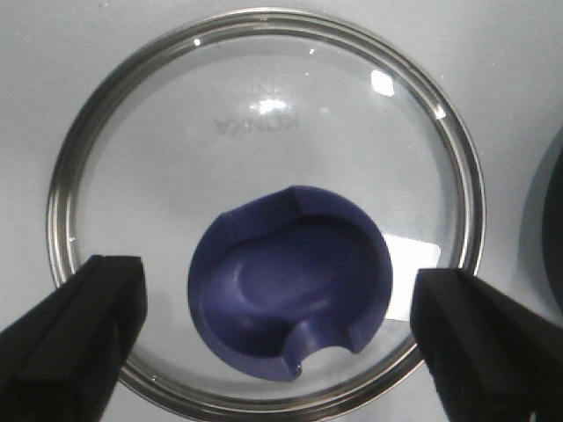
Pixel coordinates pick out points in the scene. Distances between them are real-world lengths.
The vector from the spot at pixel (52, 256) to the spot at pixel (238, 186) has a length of 8.2 centimetres.
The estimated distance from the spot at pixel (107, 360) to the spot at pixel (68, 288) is 1.9 centimetres.
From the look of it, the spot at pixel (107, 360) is 8.4 centimetres from the camera.
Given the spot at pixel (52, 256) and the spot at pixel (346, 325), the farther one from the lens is the spot at pixel (52, 256).
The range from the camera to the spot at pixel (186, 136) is 17.7 centimetres.
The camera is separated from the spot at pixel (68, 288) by 9.2 centimetres.
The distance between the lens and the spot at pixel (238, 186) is 18.2 centimetres.
